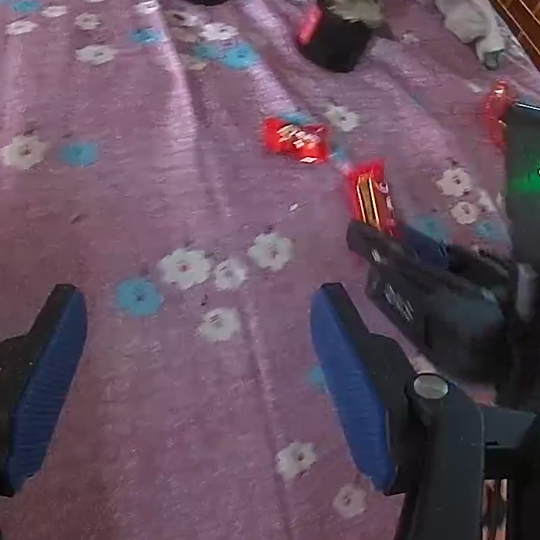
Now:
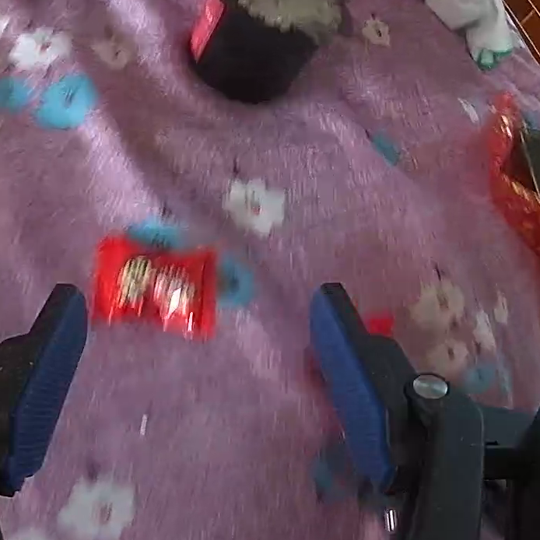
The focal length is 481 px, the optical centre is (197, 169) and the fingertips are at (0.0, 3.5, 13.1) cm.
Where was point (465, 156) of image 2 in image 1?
[471, 113]
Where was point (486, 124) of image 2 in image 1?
[486, 97]
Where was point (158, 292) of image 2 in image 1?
[299, 139]
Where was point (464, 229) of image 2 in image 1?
[471, 151]
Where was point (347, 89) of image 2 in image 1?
[391, 68]
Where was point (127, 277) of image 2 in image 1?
[283, 132]
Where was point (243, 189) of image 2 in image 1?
[336, 109]
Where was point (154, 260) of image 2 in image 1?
[296, 127]
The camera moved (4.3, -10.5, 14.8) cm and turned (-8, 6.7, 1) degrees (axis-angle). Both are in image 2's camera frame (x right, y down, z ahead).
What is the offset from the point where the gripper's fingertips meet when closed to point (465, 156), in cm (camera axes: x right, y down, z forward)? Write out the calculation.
In image 1: (471, 113)
Lens distortion: too large to triangulate
Depth ≈ 25.9 cm
Right of the camera ≈ 16.3 cm
Down from the camera ≈ -0.8 cm
Offset = (right, down, depth) − fingertips = (16.3, -0.8, 25.9) − (0.0, 3.5, 13.1) = (16.3, -4.3, 12.8) cm
Between the fingers? no
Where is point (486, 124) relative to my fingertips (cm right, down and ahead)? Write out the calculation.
In image 1: (486, 97)
Lens distortion: too large to triangulate
Depth ≈ 27.1 cm
Right of the camera ≈ 18.8 cm
Down from the camera ≈ -2.9 cm
Offset = (right, down, depth) − fingertips = (18.8, -2.9, 27.1) − (0.0, 3.5, 13.1) = (18.8, -6.4, 14.0) cm
Between the fingers? no
